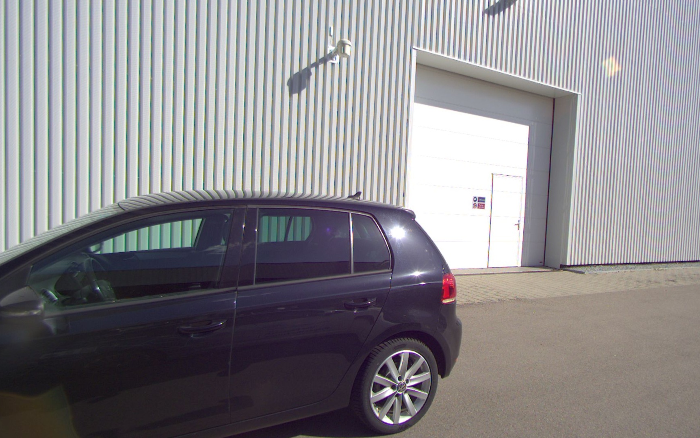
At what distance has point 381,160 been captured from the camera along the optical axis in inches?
303

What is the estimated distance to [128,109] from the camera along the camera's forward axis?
586 centimetres

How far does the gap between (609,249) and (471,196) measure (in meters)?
4.82

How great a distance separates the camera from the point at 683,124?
41.2ft

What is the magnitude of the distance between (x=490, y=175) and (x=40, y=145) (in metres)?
8.73

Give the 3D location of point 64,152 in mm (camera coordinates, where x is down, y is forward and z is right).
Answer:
(-848, 5516, -3820)

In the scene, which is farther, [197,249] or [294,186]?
[294,186]

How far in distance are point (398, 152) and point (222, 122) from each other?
10.9 ft

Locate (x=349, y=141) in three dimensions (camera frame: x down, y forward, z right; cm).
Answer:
(-136, 740, -1)

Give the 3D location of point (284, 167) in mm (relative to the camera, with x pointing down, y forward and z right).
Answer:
(-839, 6870, -1113)

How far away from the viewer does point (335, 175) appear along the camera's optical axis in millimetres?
7285

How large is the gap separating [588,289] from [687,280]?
3.69m

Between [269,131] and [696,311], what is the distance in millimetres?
7497

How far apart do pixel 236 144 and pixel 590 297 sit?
21.4 feet

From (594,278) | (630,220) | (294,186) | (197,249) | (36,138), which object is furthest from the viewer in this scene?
(630,220)

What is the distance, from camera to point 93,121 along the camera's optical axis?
5.64 m

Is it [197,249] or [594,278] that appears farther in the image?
[594,278]

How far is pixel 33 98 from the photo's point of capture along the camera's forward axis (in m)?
5.35

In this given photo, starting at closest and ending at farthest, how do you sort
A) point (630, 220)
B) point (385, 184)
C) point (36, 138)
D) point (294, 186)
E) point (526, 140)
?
point (36, 138)
point (294, 186)
point (385, 184)
point (526, 140)
point (630, 220)

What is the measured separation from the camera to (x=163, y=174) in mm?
6041

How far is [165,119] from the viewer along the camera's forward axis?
6009mm

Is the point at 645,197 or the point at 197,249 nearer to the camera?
the point at 197,249

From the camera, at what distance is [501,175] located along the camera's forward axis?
9999 mm
